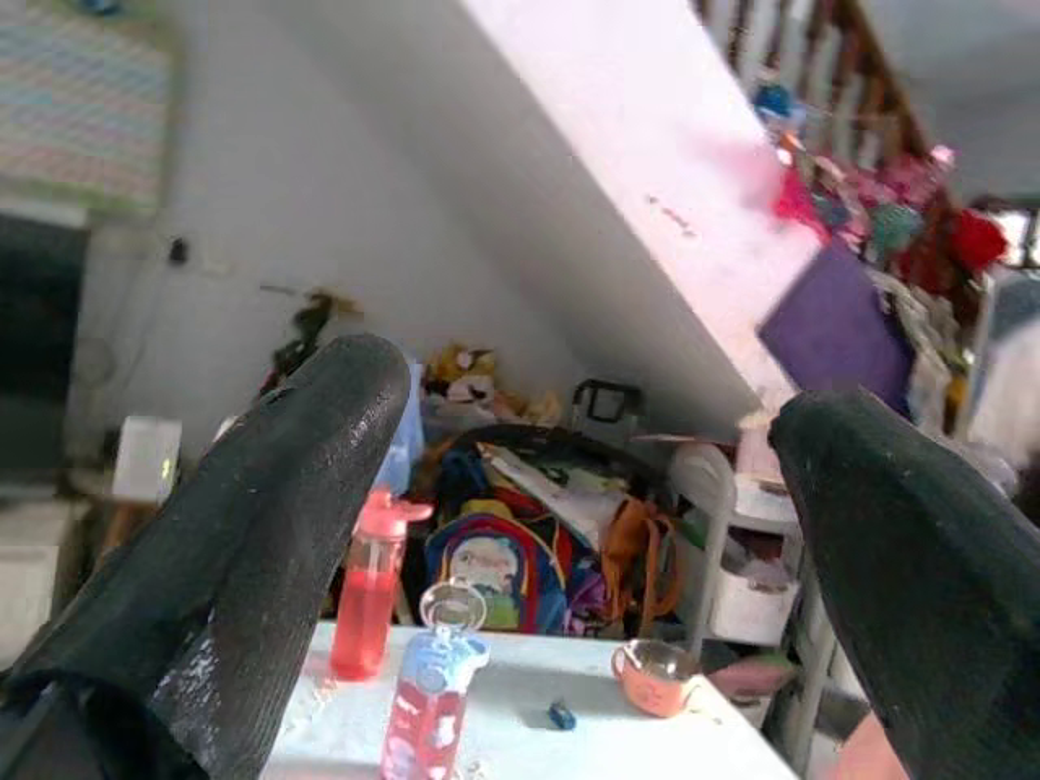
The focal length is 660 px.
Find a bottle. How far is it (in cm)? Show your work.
Location: (381, 532)
Edge pixels: (340, 678), (399, 501)
Span in the image = √((399 − 340)² + (678 − 501)²) = 187 px
Actual span ≈ 25.8 cm
Distance from the camera = focal length × actual span ÷ span in the image = 660 × 25.8 ÷ 187 = 91.1 cm
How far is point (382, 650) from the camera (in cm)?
94.3
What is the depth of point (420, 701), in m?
0.693
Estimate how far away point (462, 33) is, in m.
1.199
